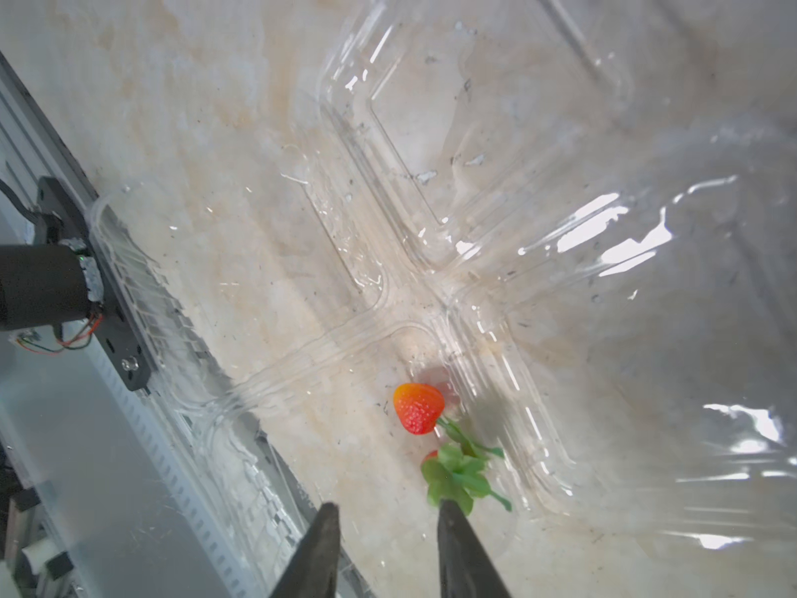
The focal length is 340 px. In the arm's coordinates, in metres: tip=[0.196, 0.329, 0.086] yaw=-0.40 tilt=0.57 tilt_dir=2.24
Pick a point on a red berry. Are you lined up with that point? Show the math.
Red berry: at (418, 407)
Where the gripper would land: (469, 399)
Gap right in the picture ~ -0.017 m
Gap up in the picture ~ 0.000 m
Picture right, in the arm's axes = (cos(yaw), sin(yaw)) = (cos(-0.40), sin(-0.40)) = (0.921, -0.389)
Picture up, in the arm's axes = (-sin(yaw), cos(yaw)) = (0.389, 0.921)
Move = gap right * picture right + gap up * picture up = -0.017 * (0.921, -0.389) + 0.000 * (0.389, 0.921) = (-0.016, 0.007) m
Target = tip + move = (0.196, 0.329) + (-0.016, 0.007) = (0.180, 0.336) m
Length of the move = sqrt((-0.016)**2 + 0.007**2) = 0.017 m
Lined up (within 0.02 m)? 0.017 < 0.02, so yes
